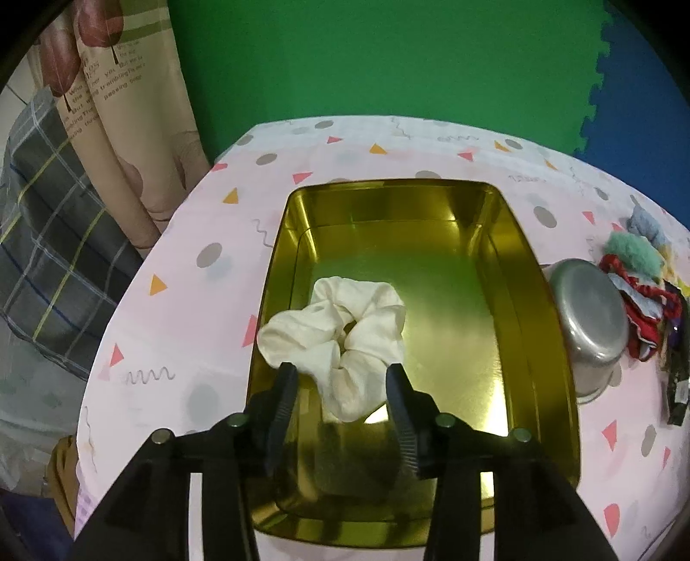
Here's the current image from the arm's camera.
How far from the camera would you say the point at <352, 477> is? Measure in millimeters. ~133 mm.
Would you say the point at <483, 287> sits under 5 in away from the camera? No.
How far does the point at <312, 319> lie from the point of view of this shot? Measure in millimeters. ~149 mm.
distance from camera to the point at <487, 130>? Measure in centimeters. ~32.3 cm.
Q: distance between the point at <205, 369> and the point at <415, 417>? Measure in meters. ~0.164 m.
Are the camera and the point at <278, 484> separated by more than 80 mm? Yes.
